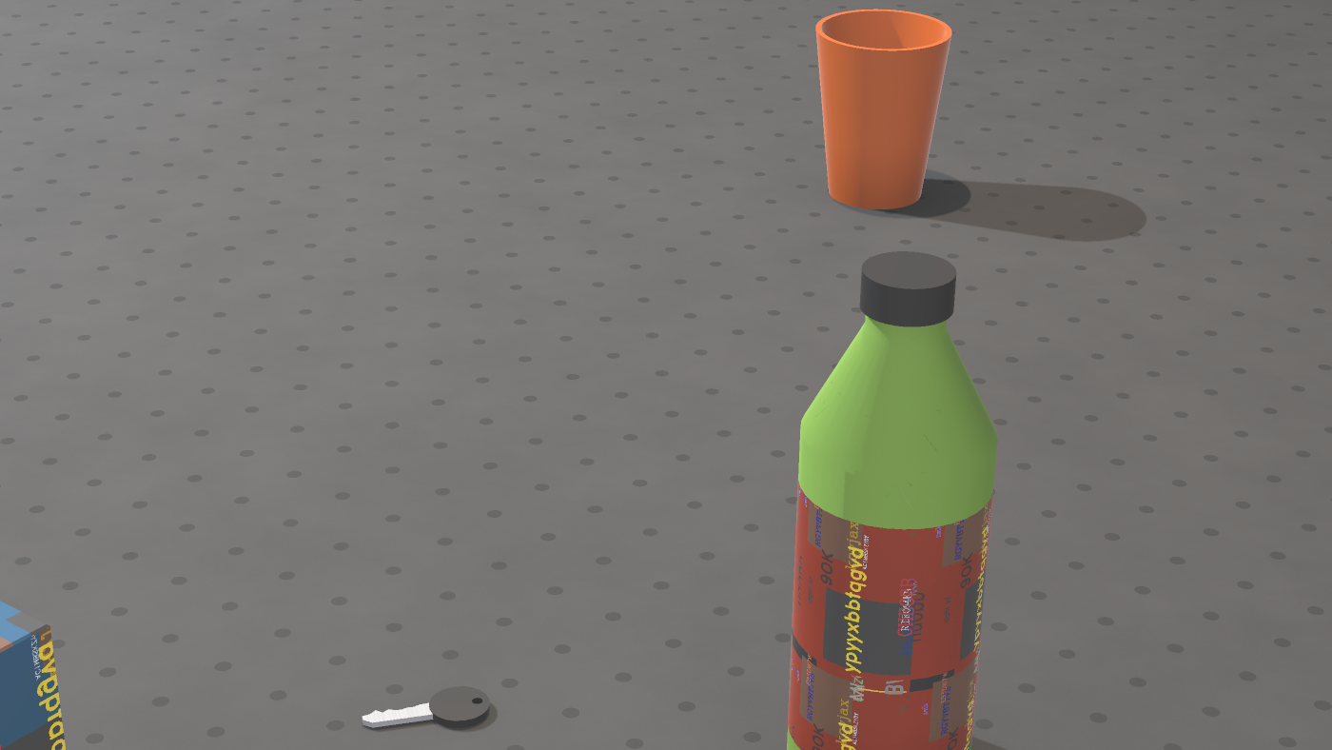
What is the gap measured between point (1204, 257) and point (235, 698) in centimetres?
61.3

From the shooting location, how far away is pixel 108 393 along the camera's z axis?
105.9 centimetres

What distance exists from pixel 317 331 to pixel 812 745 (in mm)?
433

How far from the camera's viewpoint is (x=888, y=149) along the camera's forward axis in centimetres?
125.4

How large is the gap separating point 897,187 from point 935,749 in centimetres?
54.9

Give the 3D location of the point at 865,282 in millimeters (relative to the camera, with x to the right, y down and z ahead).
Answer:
(63, -29, 721)

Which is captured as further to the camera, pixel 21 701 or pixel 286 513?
pixel 286 513

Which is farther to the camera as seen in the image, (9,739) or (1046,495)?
(1046,495)

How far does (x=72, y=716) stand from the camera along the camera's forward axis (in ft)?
2.71

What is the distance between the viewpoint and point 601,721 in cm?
82.7

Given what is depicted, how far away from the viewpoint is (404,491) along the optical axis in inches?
38.52

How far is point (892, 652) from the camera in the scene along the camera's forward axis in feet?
2.46

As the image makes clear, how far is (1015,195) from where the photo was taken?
4.249ft

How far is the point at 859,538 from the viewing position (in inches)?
28.89

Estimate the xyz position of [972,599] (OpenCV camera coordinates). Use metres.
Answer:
(0.101, 0.074, 0.755)

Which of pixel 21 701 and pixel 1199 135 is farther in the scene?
pixel 1199 135

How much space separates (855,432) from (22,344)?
0.53m
